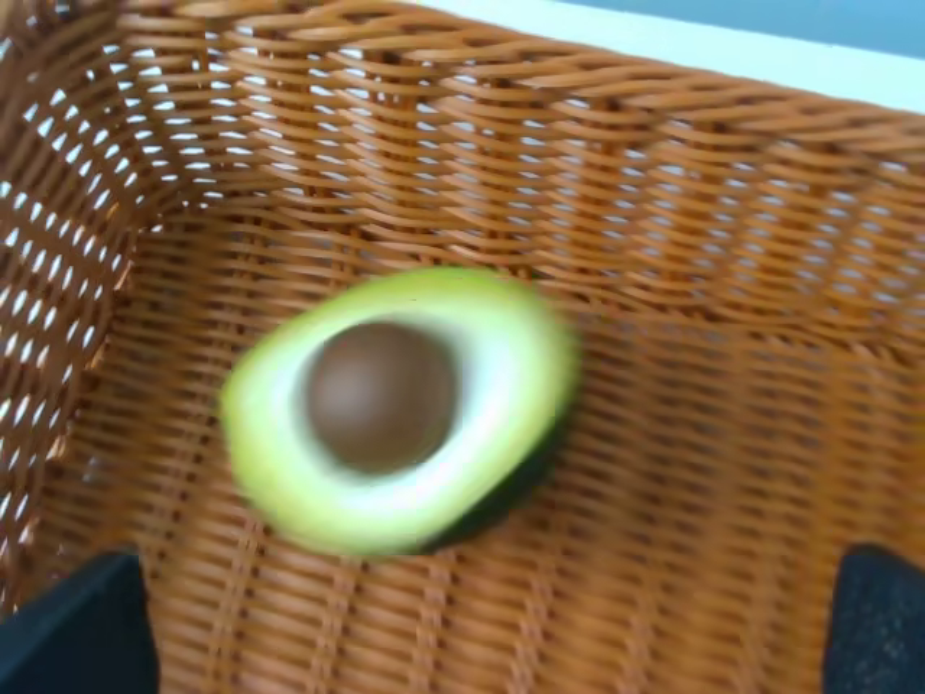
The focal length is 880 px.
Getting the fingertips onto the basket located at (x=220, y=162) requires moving 7.1 cm left, 2.3 cm up and 17.0 cm forward.
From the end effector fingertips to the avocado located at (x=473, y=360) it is 10.8 cm.
